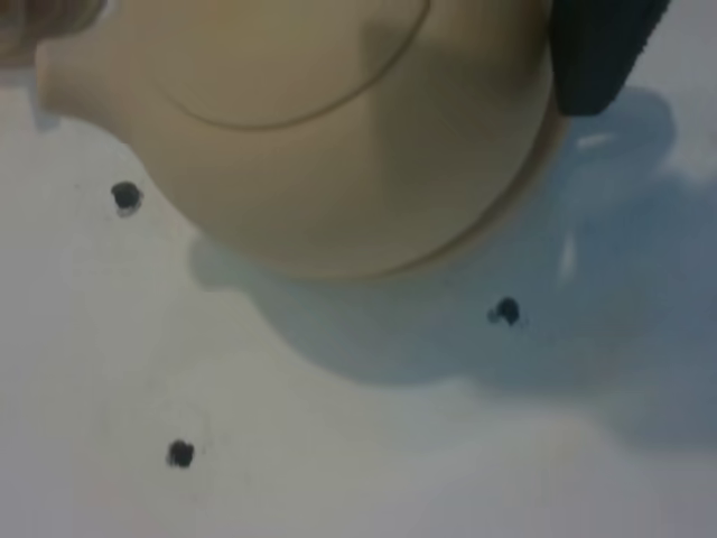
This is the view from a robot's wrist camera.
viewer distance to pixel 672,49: 18.6 centimeters
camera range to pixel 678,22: 18.6 centimeters
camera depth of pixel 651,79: 18.6 centimeters
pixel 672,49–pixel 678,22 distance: 0.8 centimeters
